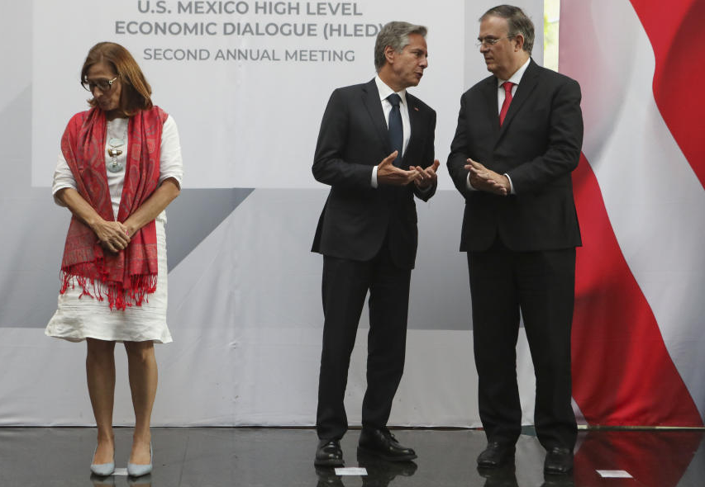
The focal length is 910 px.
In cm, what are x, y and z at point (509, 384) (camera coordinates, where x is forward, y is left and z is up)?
(376, -65, -58)

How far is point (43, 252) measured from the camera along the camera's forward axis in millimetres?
4352

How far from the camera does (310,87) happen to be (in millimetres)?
4418

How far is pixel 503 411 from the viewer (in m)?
3.74

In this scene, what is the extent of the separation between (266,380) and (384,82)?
158 cm

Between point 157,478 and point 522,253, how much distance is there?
1646 millimetres

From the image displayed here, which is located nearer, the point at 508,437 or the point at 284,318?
the point at 508,437

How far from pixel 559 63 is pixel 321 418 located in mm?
2099

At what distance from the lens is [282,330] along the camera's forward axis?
4418mm

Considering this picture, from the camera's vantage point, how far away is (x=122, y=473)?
3434mm

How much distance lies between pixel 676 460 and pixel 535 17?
2.14 meters

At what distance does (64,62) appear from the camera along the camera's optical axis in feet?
14.2

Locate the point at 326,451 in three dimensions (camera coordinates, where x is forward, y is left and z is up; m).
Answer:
(3.61, 0.10, -0.83)

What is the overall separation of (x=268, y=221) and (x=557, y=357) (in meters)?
1.56

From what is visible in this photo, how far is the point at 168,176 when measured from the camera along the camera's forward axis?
3433mm

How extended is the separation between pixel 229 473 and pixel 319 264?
4.11 feet

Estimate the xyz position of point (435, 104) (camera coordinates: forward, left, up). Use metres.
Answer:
(4.45, -0.40, 0.68)

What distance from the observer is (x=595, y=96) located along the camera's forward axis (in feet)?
14.6

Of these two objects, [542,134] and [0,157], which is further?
[0,157]

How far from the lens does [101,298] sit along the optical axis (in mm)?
3305
